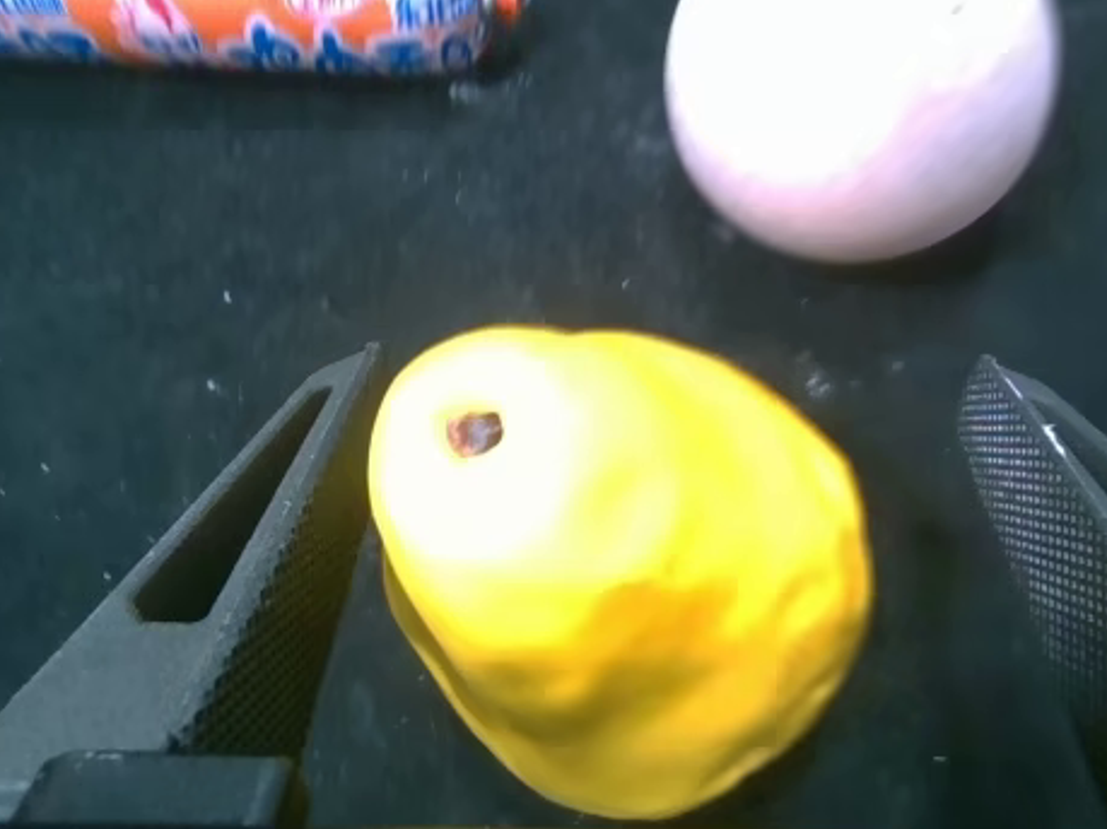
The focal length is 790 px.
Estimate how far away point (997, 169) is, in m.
0.130
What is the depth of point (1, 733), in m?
0.065
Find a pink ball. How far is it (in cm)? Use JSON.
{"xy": [859, 85], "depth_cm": 12.2}
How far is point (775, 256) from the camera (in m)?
0.161
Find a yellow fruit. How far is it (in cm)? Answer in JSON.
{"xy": [613, 502], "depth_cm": 7.2}
